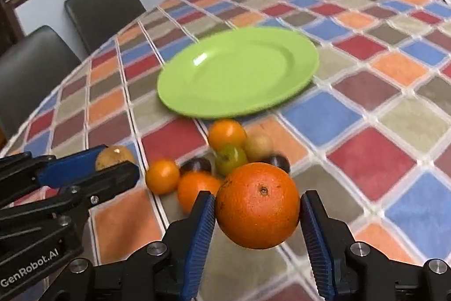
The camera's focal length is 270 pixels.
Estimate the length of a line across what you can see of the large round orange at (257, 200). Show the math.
Actual size ~ 3.9 cm
Edge pixels: (255, 249), (259, 162)
Size in the image = sqrt((259 - 255)**2 + (249 - 162)**2) = 87 px
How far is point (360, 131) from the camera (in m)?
0.261
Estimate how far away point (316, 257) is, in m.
0.085
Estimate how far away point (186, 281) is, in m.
0.067
